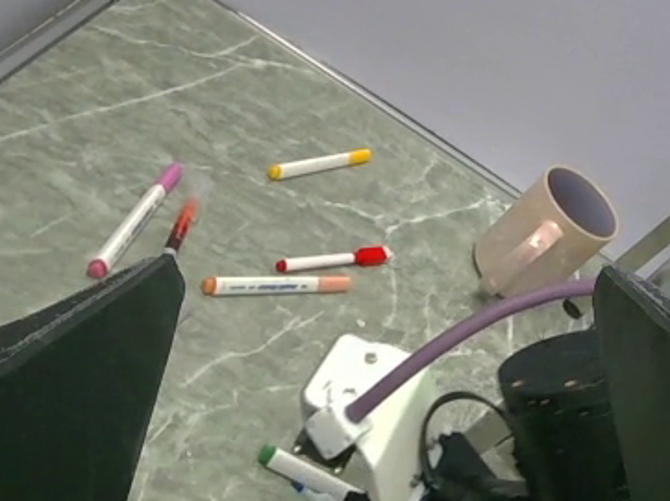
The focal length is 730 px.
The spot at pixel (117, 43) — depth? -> Its depth is about 64.2 cm.
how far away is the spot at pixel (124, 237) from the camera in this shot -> The camera is 51.6 cm from the spot at pixel (124, 237).
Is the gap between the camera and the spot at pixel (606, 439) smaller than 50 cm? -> Yes
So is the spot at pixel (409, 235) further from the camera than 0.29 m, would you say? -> Yes
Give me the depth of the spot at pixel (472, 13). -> Somewhere near 70.6 cm.
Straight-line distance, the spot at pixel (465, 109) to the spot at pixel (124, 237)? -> I'd say 41.6 cm.
